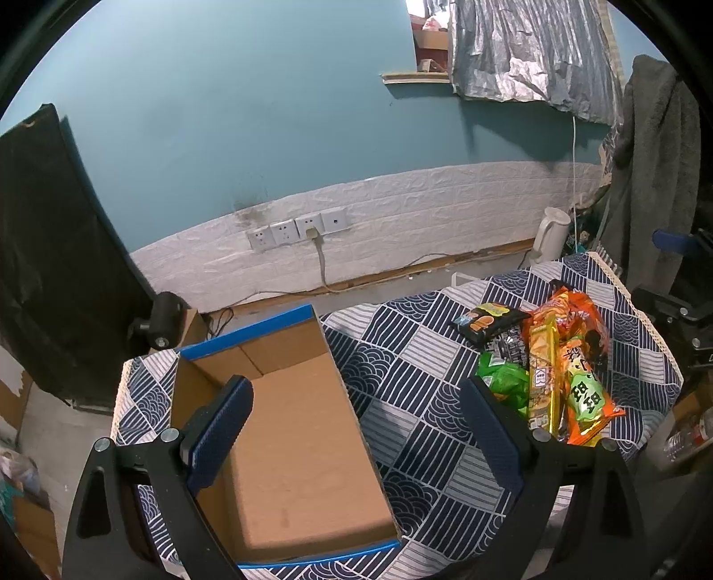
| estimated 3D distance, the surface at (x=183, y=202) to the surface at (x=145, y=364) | 539 mm |
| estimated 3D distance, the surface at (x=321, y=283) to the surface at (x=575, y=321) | 878 mm |
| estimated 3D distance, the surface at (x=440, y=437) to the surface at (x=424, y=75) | 840 mm |
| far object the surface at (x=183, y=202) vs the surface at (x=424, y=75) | the surface at (x=183, y=202) |
